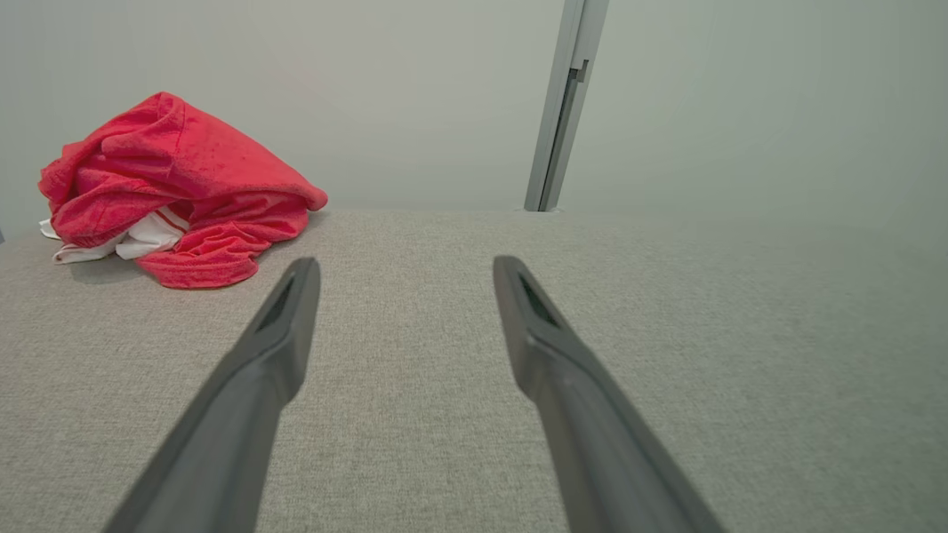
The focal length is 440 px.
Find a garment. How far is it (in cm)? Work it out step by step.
Position in the image: (178, 191)
Edges: (76, 142), (254, 274)
Apparent span = √((254 - 76)² + (274 - 142)²) = 222 px
Real span ≈ 16.3 cm
Distance from the camera = focal length × real span / apparent span = 440 × 16.3 / 222 = 32.3 cm
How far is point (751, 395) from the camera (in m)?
0.258
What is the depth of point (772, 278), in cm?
38.6
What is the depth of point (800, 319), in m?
0.330
